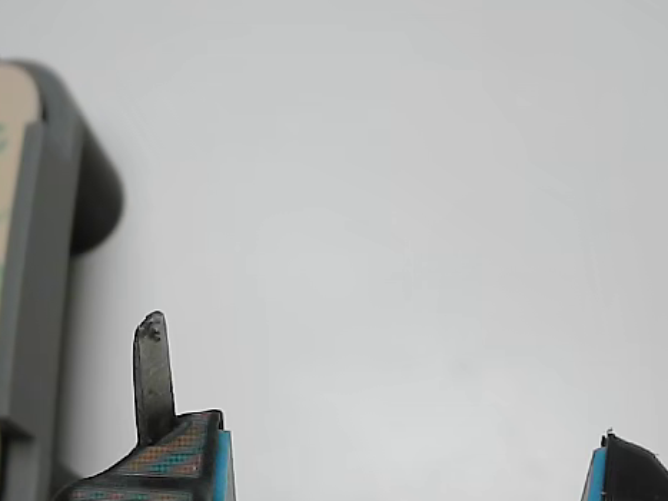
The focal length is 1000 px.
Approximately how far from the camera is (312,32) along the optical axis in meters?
0.35

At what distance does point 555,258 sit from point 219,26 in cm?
15.0

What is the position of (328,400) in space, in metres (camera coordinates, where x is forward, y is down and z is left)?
(0.293, 0.045, 0.002)

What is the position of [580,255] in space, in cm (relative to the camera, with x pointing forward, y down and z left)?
(30.1, 0.2, -7.7)

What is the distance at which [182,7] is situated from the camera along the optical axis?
360 millimetres

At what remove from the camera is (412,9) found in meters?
0.35

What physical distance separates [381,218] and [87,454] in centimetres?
11.9

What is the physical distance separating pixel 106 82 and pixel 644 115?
19.3 centimetres

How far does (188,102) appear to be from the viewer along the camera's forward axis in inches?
13.54

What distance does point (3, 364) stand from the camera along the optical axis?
0.800 ft

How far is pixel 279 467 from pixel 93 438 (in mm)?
60

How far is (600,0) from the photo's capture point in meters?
0.34

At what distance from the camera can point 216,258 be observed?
0.32 m

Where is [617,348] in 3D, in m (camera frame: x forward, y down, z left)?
(0.287, 0.030, -0.086)

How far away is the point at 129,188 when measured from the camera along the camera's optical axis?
33.3 cm

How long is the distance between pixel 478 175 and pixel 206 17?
120mm

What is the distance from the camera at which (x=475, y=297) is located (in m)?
0.30

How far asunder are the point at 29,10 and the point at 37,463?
0.20 m
